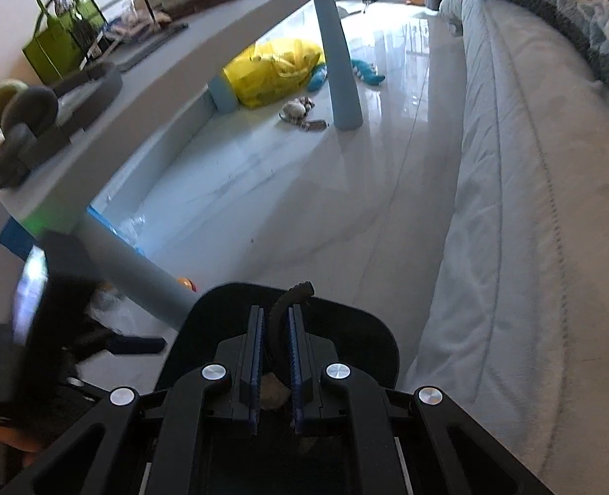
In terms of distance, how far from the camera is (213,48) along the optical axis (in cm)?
28.4

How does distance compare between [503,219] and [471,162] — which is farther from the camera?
[471,162]

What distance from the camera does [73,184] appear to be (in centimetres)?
20.6

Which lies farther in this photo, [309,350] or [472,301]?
[472,301]

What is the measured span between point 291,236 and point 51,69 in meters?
0.674

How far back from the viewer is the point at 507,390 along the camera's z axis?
0.104 meters

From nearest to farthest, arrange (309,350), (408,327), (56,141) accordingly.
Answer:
(309,350)
(56,141)
(408,327)

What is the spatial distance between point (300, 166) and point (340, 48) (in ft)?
1.078

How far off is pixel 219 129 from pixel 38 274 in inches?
37.24

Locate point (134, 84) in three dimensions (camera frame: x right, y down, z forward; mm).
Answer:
(-181, -177, 254)

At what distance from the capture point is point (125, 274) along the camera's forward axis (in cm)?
30.5

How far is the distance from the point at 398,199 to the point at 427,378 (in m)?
0.531

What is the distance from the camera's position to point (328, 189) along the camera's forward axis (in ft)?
2.348

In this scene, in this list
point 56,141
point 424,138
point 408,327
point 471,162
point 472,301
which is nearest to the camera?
point 472,301

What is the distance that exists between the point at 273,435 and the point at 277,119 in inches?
33.76

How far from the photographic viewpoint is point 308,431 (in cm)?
6.5

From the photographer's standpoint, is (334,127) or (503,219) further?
(334,127)

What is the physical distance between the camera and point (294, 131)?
85.2 centimetres

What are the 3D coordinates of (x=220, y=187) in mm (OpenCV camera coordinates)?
(-230, -166, 797)

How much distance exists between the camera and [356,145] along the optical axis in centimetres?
77.2

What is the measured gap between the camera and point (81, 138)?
8.58 inches

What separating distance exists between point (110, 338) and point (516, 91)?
0.408m

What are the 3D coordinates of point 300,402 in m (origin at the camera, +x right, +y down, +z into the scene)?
(0.000, 0.039, 0.069)
